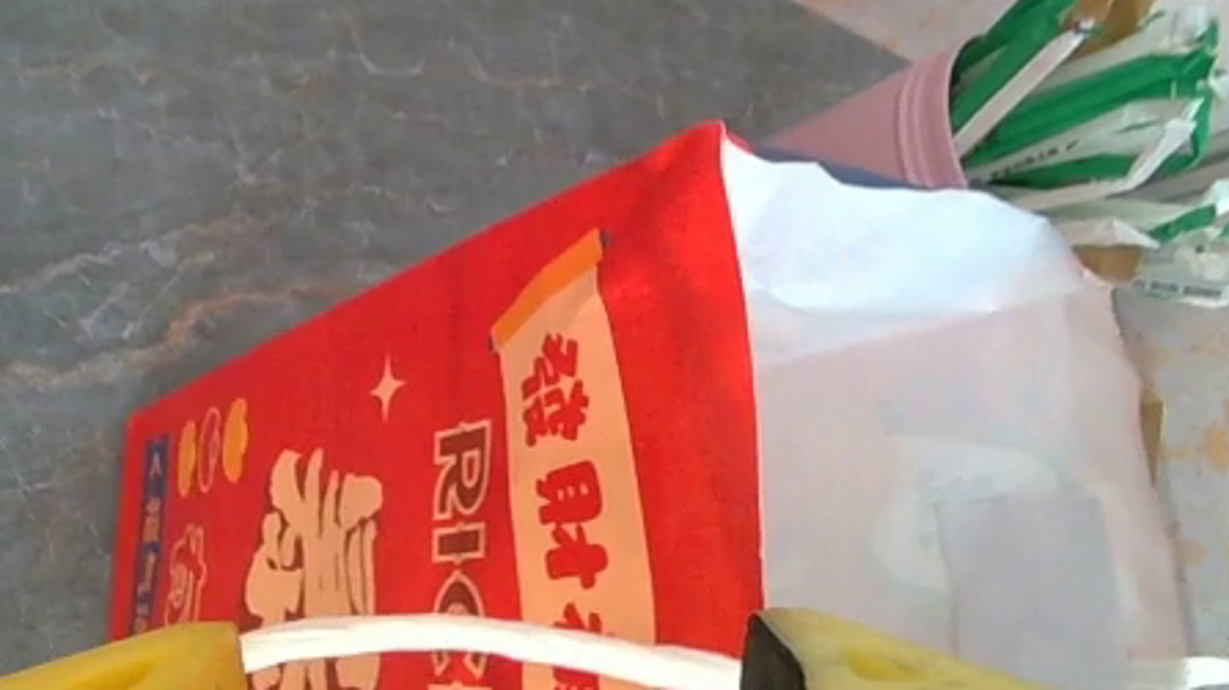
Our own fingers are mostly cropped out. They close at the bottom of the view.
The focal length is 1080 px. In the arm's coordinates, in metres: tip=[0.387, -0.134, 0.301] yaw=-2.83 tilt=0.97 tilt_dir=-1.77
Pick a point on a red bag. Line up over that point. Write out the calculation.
Red bag: at (510, 432)
Where the gripper would land: (308, 670)
Error right in the picture ≈ 0.044 m
Error up in the picture ≈ 0.036 m
Picture right, in the arm's axes = (cos(yaw), sin(yaw)) = (cos(-2.83), sin(-2.83)) = (-0.952, -0.307)
Picture up, in the arm's axes = (-sin(yaw), cos(yaw)) = (0.307, -0.952)
Move = error right × picture right + error up × picture up = 0.044 × (-0.952, -0.307) + 0.036 × (0.307, -0.952) = (-0.031, -0.048) m
Goal = tip + move = (0.387, -0.134) + (-0.031, -0.048) = (0.356, -0.182) m
Distance to move = √((-0.031)² + (-0.048)²) = 0.057 m
Lined up before the move (within 0.02 m)? 0.057 ≥ 0.02, so no
